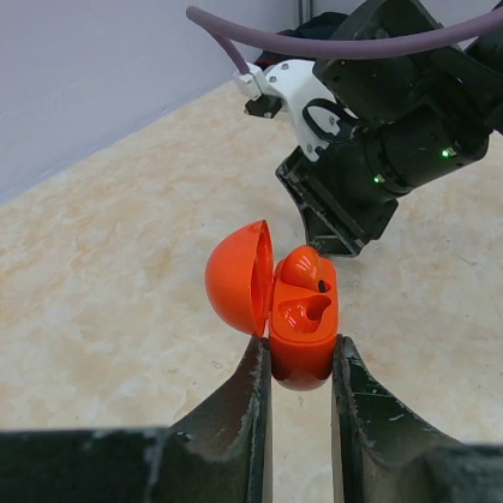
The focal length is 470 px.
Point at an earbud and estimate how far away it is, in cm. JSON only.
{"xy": [301, 267], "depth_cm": 14.6}
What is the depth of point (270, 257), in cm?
15.2
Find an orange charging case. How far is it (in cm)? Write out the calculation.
Pixel: (291, 299)
Edge pixels: (228, 237), (332, 352)
Size in pixels = √((332 - 228)² + (352 - 237)²) = 155 px
Real size ≈ 4.6 cm
Distance from the camera = focal length · real size / size in pixels = 470 · 4.6 / 155 = 13.9 cm
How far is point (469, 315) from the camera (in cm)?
43.4
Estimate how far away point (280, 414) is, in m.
0.371
